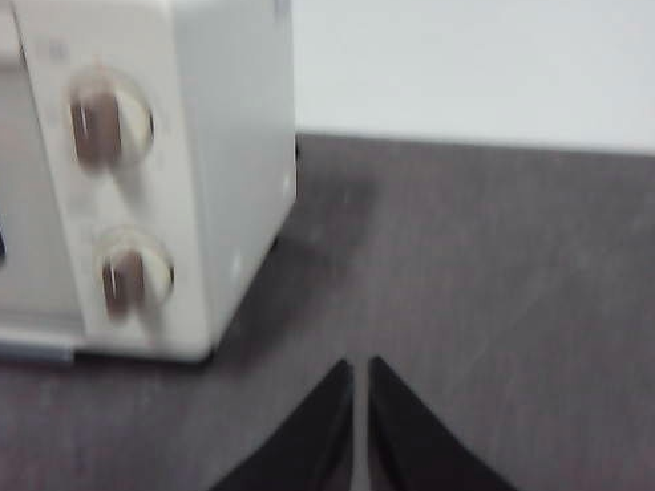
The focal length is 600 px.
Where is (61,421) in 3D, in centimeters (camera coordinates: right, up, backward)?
(-13.2, -8.8, -30.9)

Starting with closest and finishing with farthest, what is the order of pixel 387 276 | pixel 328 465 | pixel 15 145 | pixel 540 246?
1. pixel 328 465
2. pixel 15 145
3. pixel 387 276
4. pixel 540 246

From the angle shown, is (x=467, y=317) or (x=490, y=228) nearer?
(x=467, y=317)

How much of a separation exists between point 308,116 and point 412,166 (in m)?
0.167

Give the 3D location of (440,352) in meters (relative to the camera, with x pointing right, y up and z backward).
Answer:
(0.068, -0.064, -0.359)

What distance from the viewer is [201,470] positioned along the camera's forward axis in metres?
0.283

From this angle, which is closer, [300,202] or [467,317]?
[467,317]

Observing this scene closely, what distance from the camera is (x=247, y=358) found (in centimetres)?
35.3

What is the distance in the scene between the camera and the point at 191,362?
0.350 m

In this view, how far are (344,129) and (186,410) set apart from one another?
48.4 cm

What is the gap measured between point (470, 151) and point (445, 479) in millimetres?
641

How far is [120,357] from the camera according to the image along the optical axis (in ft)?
1.157

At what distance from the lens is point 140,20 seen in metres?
0.229

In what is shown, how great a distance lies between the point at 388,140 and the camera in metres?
0.719

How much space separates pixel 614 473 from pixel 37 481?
0.264 metres

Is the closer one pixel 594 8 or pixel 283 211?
pixel 283 211

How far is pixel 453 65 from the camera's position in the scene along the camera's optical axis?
67.0 centimetres

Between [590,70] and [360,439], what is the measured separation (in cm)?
52.3

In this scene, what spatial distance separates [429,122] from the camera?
27.81 inches

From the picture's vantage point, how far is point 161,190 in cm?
26.4

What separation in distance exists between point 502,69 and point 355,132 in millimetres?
186

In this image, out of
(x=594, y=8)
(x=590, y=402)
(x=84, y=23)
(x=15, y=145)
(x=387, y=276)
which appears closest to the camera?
(x=84, y=23)

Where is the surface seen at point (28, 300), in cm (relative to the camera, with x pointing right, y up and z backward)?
(-15.1, -2.8, -31.3)
